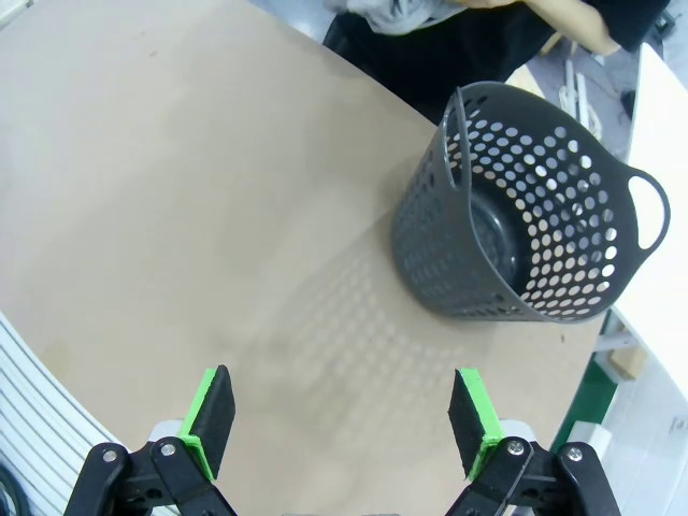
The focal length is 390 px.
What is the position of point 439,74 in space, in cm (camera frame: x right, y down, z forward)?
(14.6, -29.9, 53.7)

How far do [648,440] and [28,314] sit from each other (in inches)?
76.13

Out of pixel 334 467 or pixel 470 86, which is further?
pixel 334 467

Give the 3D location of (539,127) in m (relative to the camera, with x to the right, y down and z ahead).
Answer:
(0.219, -0.159, 0.381)

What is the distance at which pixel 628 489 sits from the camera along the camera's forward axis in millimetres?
1040

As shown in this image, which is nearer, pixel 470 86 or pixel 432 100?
pixel 470 86

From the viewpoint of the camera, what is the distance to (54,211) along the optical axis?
1.290 ft

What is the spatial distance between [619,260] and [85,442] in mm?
628

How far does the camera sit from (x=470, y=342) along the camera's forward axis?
48.3 cm

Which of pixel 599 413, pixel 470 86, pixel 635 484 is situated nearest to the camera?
pixel 470 86

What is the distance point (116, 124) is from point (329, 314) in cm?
38.1

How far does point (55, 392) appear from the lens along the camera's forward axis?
34.8cm

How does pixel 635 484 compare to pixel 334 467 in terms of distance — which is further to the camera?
pixel 635 484

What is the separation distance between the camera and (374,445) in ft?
1.395

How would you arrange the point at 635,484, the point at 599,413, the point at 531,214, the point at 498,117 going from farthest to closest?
the point at 599,413 → the point at 635,484 → the point at 531,214 → the point at 498,117

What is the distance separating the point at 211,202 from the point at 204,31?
0.985 ft

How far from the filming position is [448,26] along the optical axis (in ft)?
1.526

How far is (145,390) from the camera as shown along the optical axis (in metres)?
0.379

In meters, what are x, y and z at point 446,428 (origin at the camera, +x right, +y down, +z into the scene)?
(0.128, 0.200, 0.450)

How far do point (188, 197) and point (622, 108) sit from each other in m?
3.104

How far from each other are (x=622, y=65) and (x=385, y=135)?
3.422 m

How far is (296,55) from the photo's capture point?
1.719ft

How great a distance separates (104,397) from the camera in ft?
1.197
